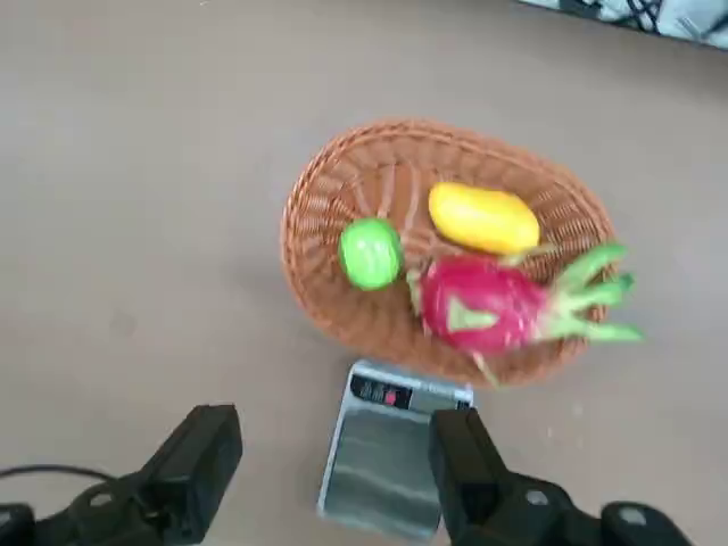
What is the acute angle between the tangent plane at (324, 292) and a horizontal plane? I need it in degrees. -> 60
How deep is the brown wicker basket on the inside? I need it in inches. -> 2.3
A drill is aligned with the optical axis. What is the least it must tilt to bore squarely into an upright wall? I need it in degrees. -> 84
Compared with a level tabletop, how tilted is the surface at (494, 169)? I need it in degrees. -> 62
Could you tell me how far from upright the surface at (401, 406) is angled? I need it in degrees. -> 89
